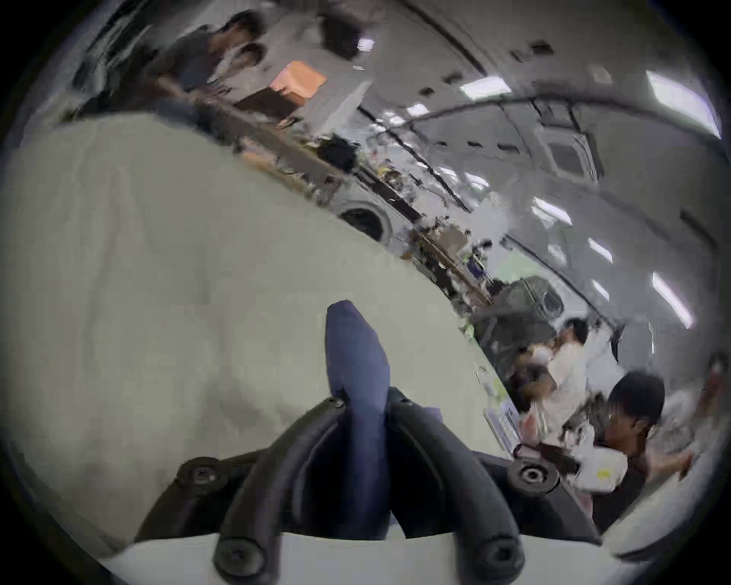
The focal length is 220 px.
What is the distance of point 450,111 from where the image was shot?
395.3 cm

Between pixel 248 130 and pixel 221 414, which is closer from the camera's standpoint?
pixel 221 414

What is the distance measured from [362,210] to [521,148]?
7.392 meters

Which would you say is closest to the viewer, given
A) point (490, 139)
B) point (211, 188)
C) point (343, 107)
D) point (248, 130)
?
point (211, 188)

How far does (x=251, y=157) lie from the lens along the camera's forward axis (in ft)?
4.218

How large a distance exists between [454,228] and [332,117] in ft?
17.427

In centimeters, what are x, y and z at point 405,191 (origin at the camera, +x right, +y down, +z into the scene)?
(27.5, -70.8, 139.5)

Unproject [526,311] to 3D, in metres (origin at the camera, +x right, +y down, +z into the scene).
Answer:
(0.959, 0.111, 1.066)

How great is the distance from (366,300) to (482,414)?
0.471 metres

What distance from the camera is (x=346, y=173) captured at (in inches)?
45.73

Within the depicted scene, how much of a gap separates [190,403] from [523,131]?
7749mm

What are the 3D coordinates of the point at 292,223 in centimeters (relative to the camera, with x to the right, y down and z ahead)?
(-21.5, -20.5, 59.7)

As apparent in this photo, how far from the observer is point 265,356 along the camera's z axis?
0.246m

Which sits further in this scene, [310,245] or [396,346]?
[310,245]

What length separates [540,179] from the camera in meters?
4.868

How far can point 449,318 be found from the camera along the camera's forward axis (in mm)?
998

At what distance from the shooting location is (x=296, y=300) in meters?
0.365

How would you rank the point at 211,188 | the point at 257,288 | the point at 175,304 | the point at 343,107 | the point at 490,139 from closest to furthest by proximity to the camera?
the point at 175,304
the point at 257,288
the point at 211,188
the point at 343,107
the point at 490,139

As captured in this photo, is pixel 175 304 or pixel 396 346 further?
pixel 396 346

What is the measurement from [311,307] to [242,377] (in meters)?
0.193

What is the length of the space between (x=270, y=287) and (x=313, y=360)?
0.471 ft

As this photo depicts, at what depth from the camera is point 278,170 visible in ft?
4.616

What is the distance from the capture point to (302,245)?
53.7 centimetres
